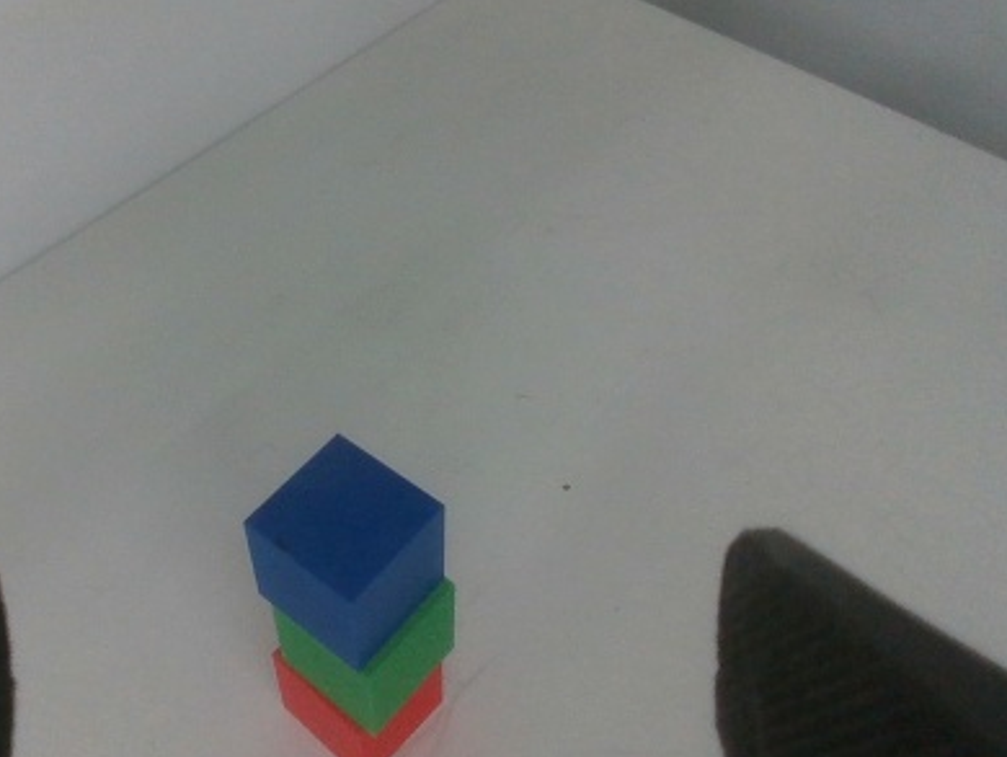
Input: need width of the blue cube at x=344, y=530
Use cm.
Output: around 6.5 centimetres
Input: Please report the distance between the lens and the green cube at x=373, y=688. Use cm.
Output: around 41.6 centimetres
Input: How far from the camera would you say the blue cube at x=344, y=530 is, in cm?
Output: around 38.1 centimetres
